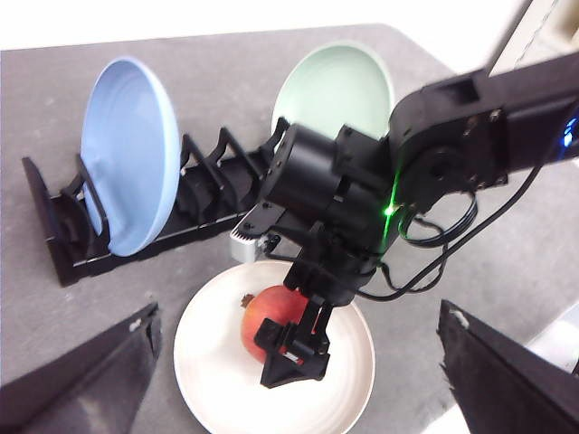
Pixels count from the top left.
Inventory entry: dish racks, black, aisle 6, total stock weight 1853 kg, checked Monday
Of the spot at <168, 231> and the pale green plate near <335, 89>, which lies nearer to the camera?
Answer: spot at <168, 231>
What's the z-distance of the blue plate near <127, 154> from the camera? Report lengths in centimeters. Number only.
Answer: 47.2
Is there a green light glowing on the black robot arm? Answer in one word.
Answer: Yes
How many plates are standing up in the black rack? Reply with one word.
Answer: Two
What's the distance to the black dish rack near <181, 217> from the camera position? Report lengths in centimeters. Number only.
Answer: 51.1
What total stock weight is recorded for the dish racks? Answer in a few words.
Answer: 1853 kg
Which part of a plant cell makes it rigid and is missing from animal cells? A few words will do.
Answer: the cell wall
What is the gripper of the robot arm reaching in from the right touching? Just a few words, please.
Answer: a round red fruit
